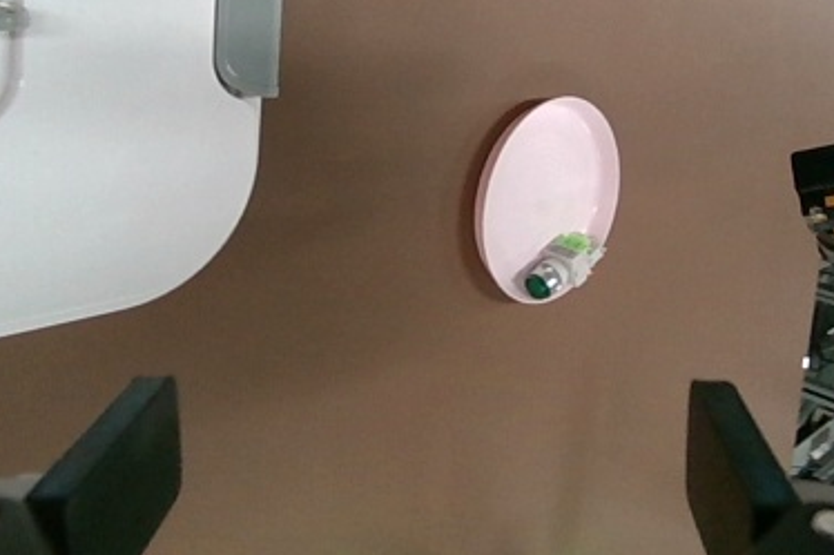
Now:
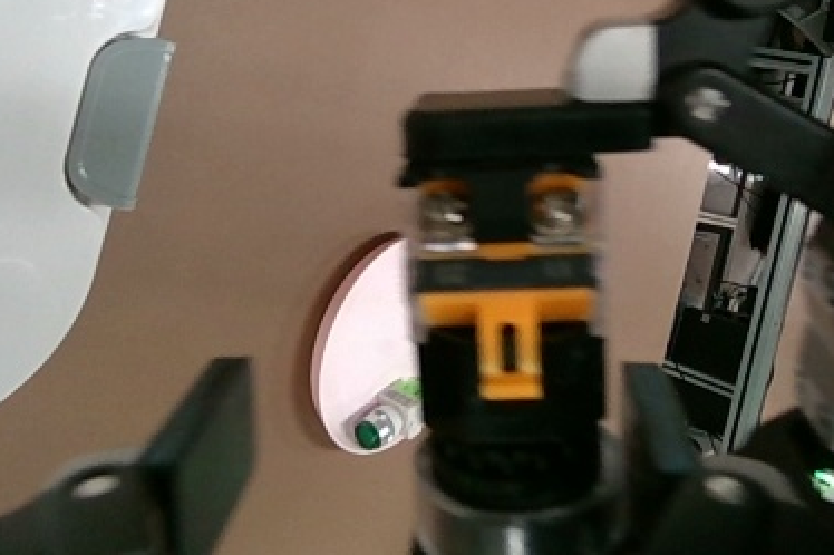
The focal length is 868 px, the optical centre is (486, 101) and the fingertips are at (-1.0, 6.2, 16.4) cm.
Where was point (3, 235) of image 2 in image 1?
[177, 128]
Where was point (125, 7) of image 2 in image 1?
out of view
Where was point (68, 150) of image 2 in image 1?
[213, 52]
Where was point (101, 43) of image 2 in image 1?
out of view
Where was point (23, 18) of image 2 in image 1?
out of view
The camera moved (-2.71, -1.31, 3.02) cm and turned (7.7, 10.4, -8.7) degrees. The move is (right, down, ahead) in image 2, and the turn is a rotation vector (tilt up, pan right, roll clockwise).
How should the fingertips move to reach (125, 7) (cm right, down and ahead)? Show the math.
In image 1: out of view, so can't triangulate
Estimated depth ~ 30.9 cm
Right of the camera = (x - centre x) * depth / focal length = (125 - 486) * 30.9 / 868 = -12.9 cm
Down from the camera = (y - centre y) * depth / focal length = (7 - 101) * 30.9 / 868 = -3.3 cm
From the fingertips = (right, down, depth) - fingertips = (-12.9, -3.3, 30.9) - (-1.0, 6.2, 16.4) = (-11.9, -9.5, 14.5) cm
Between the fingers? no
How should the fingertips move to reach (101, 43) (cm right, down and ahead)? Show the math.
In image 1: out of view, so can't triangulate
Estimated depth ~ 30.3 cm
Right of the camera = (x - centre x) * depth / focal length = (101 - 486) * 30.3 / 868 = -13.4 cm
Down from the camera = (y - centre y) * depth / focal length = (43 - 101) * 30.3 / 868 = -2.0 cm
From the fingertips = (right, down, depth) - fingertips = (-13.4, -2.0, 30.3) - (-1.0, 6.2, 16.4) = (-12.4, -8.2, 13.9) cm
Between the fingers? no
